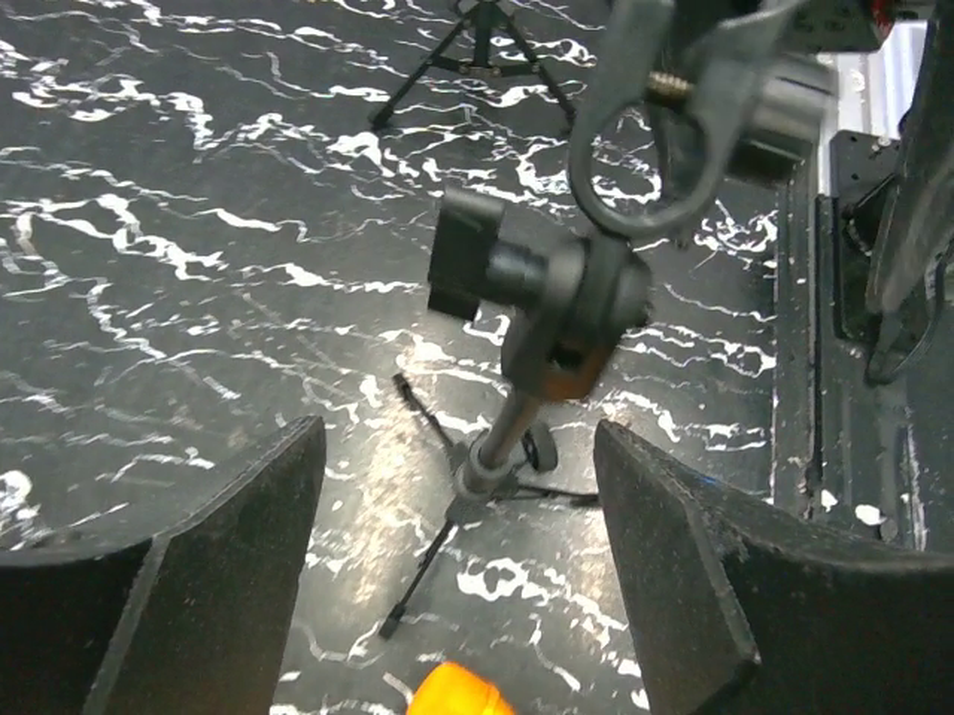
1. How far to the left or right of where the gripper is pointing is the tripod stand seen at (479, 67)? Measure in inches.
right 0.5 in
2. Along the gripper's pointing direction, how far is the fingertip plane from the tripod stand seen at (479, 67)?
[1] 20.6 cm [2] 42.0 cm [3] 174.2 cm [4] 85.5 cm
2
